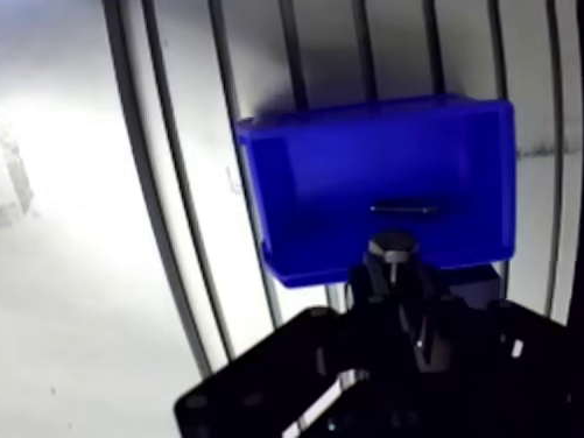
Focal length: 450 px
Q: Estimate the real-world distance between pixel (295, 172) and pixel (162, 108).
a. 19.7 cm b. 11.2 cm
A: b
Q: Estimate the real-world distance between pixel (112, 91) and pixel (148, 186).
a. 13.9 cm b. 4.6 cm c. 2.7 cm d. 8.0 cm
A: d
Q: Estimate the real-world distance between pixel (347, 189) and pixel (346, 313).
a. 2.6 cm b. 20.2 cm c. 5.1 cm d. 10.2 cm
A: b
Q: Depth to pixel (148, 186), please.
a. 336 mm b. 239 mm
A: a
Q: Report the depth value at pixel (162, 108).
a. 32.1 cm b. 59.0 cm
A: a
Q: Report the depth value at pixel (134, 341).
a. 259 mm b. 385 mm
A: b
